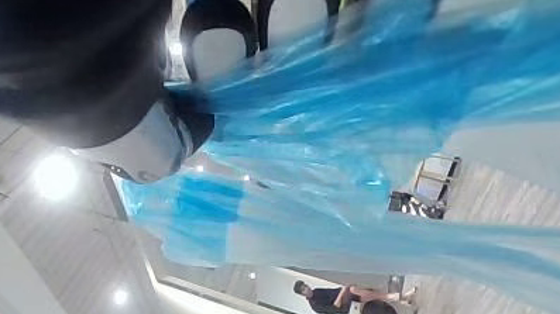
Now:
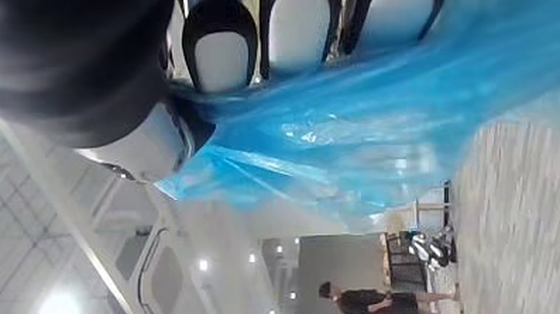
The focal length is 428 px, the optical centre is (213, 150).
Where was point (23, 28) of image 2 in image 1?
on the gripper
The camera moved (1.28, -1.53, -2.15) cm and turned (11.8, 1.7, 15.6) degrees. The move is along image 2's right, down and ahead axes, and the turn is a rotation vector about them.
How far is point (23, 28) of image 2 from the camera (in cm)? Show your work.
Match in image 1: it moves with the camera, so can't triangulate
Depth by eye: about 5.3 cm
